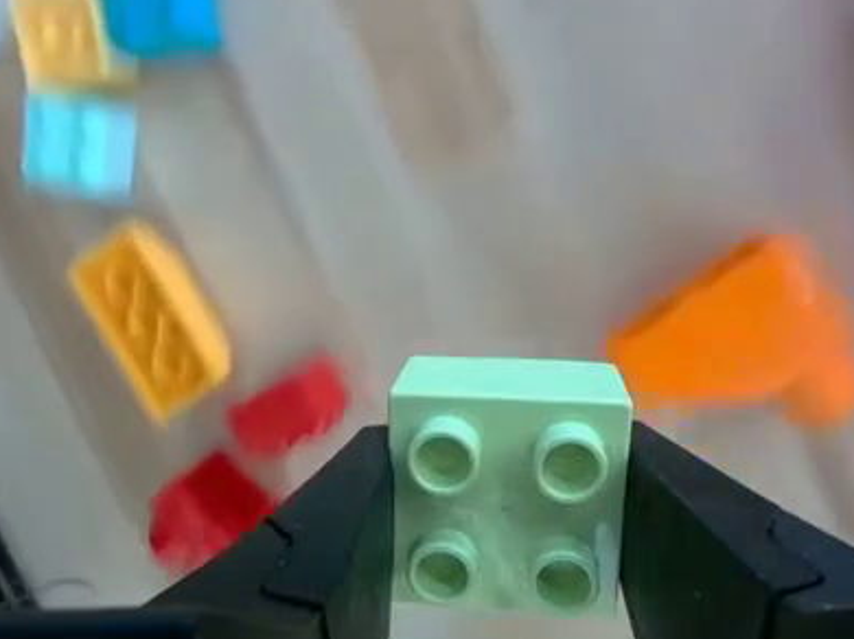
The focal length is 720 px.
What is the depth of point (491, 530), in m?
0.097
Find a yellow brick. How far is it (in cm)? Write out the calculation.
Pixel: (130, 279)
Edge pixels: (107, 239), (201, 397)
Apparent size = sqrt((201 - 107)^2 + (397 - 239)^2) = 184 px
Actual size: about 6.5 cm
Distance from the camera = focal length * actual size / apparent size = 720 * 6.5 / 184 = 25.4 cm
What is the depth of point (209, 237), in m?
0.266
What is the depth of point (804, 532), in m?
0.072
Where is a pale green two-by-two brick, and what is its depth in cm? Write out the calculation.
Pixel: (528, 530)
Edge pixels: (500, 606), (513, 359)
Apparent size = sqrt((513 - 500)^2 + (606 - 359)^2) = 247 px
Actual size: about 3.5 cm
Distance from the camera = focal length * actual size / apparent size = 720 * 3.5 / 247 = 10.2 cm
